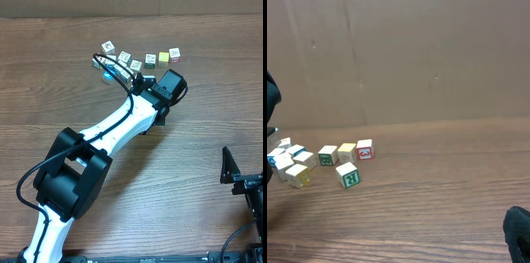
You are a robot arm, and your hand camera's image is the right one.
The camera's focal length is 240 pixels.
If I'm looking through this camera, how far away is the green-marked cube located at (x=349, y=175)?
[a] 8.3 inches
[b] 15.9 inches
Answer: [b]
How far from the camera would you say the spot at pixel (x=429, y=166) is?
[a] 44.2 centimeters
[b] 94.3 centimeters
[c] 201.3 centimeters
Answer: [a]
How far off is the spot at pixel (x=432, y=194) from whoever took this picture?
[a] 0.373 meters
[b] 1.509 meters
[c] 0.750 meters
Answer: [a]
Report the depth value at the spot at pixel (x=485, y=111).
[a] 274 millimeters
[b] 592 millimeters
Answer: [b]
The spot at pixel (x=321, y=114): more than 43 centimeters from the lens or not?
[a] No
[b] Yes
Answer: [b]
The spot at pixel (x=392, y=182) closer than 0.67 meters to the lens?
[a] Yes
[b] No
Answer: [a]
